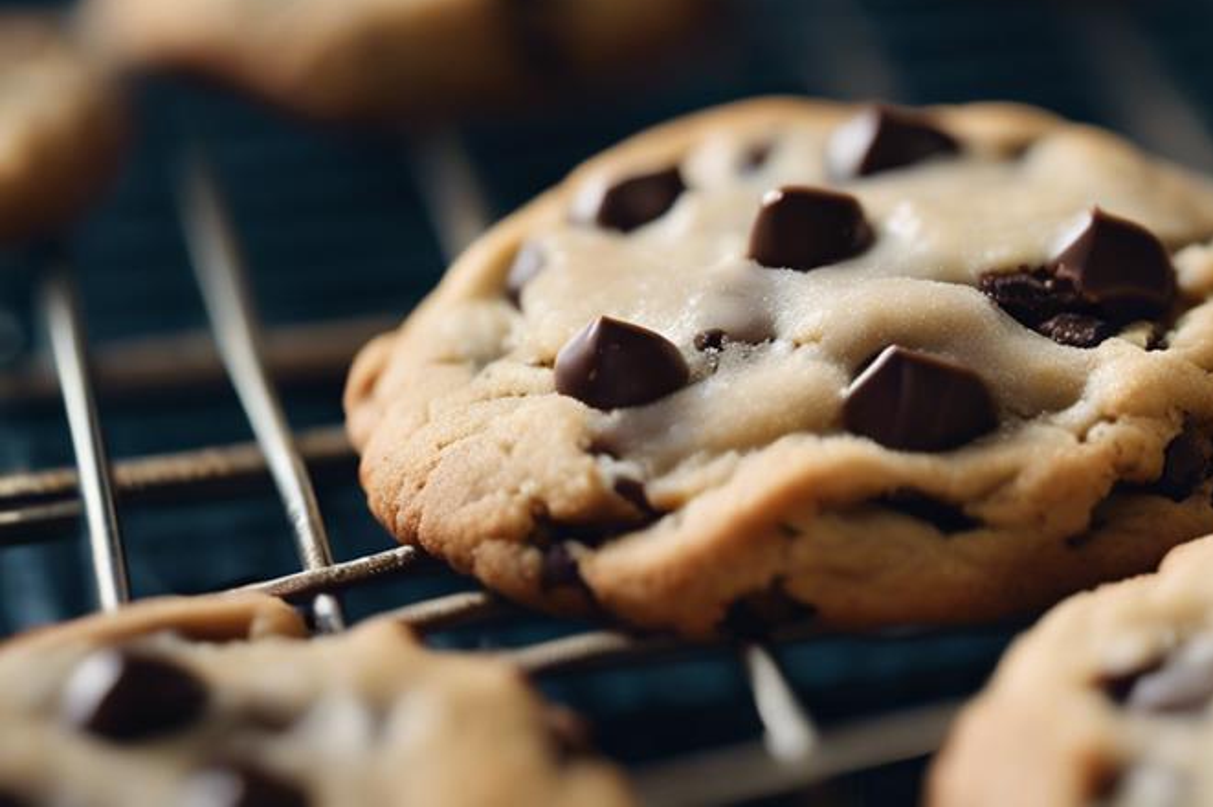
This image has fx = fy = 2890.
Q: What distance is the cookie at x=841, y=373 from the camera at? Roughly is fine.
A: 9in
